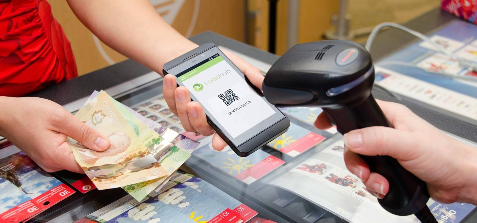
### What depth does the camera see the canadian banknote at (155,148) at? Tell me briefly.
Approximately 724 millimeters.

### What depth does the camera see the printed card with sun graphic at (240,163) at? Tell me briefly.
Approximately 728 millimeters.

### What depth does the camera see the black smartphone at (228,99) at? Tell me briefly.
Approximately 723 millimeters.

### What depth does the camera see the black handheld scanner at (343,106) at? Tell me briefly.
Approximately 597 millimeters.

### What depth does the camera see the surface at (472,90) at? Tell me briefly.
Approximately 948 millimeters.

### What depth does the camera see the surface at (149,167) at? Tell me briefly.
Approximately 694 millimeters.

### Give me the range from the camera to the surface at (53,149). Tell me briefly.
About 693 millimeters from the camera.

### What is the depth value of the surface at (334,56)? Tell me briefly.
586 millimeters or so.

